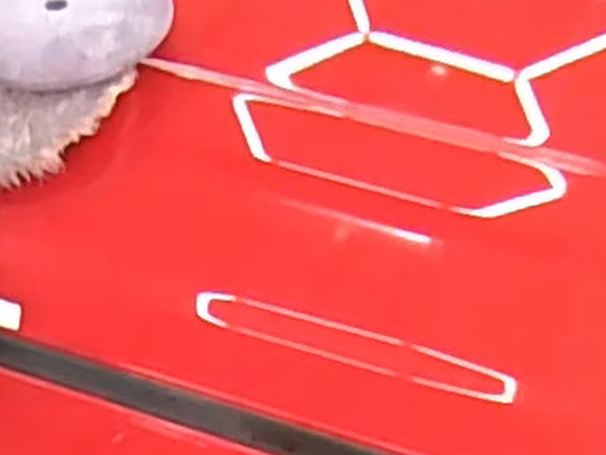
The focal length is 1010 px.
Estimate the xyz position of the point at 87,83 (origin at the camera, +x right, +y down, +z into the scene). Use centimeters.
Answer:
(-13.1, -8.8, 61.1)

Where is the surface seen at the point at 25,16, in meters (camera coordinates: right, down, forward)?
(-0.175, -0.133, 0.635)

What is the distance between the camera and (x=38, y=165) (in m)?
0.585

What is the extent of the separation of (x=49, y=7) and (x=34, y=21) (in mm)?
20

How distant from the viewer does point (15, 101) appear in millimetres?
614

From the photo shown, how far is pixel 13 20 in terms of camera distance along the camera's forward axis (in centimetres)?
63.1

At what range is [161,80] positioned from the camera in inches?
25.75

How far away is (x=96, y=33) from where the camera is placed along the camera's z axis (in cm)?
61.9

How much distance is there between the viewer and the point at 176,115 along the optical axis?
2.183 ft

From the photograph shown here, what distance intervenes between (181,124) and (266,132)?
0.196ft

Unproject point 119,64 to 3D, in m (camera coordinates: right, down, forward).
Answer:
(-0.112, -0.099, 0.619)

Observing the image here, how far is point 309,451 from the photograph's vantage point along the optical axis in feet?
1.599

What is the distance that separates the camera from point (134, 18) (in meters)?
0.642

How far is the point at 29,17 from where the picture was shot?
2.081ft
